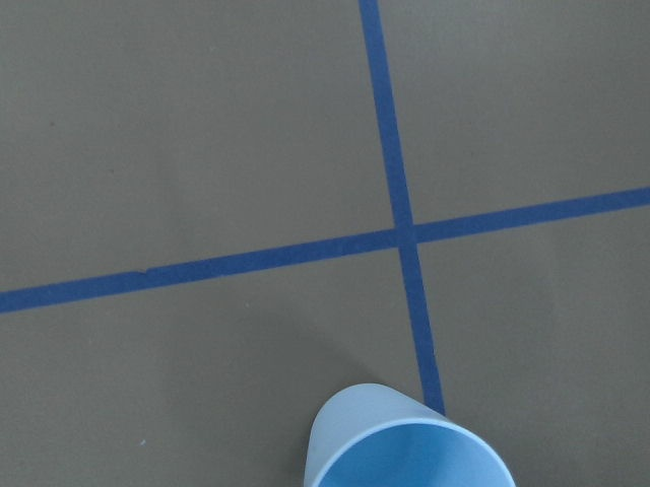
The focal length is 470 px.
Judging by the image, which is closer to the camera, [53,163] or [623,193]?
[53,163]

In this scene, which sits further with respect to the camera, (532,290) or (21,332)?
(532,290)

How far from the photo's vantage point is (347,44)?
0.246 m

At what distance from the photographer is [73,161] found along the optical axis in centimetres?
23.1

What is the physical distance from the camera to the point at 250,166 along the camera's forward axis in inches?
9.45

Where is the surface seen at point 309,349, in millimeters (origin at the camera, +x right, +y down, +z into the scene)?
(-8, 53, 242)

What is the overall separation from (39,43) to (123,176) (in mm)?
77

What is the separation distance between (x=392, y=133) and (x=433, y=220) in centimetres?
5.1

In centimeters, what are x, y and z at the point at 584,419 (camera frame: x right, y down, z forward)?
(14.1, 9.5, 25.6)

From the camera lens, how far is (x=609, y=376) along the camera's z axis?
0.258 meters

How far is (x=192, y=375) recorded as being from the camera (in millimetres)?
236

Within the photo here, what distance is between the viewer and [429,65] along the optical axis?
0.250m

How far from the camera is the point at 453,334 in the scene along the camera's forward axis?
249 millimetres

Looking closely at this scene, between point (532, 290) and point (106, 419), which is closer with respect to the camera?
point (106, 419)

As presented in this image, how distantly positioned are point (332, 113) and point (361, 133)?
18mm

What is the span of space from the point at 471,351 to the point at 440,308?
0.029m

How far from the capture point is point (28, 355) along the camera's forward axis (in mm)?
228

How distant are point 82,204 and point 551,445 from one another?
0.275m

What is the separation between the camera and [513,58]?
0.836ft

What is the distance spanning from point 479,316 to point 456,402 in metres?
0.047

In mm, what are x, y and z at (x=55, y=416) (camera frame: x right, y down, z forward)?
(-131, 83, 229)
